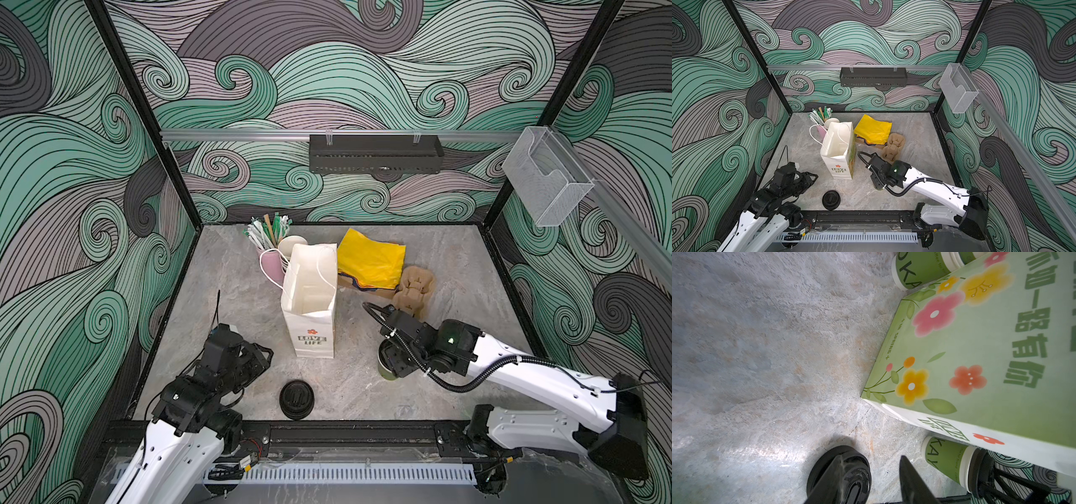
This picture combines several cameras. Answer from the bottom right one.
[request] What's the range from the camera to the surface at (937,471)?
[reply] 41.9cm.
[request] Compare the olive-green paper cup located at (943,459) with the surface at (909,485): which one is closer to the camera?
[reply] The surface at (909,485).
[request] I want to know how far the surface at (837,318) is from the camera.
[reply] 20.7cm.
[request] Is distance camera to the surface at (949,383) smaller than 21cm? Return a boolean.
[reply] True
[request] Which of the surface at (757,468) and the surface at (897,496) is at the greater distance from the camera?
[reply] The surface at (897,496).
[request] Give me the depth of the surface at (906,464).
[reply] 8.4cm.
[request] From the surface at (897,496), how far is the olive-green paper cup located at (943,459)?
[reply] 12.8cm.
